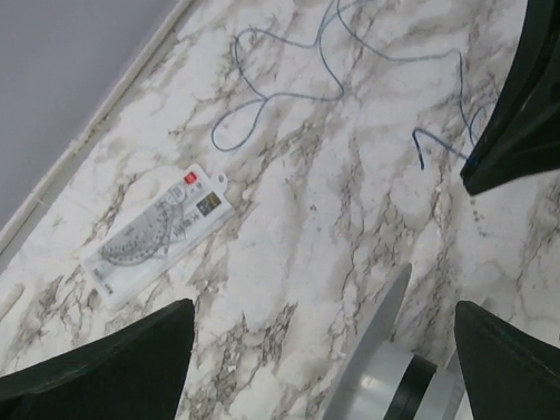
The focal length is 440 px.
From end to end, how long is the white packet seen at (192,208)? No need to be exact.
close to 0.19 m

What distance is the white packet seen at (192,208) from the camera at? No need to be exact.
The white packet seen at (192,208) sits about 0.49 m away.

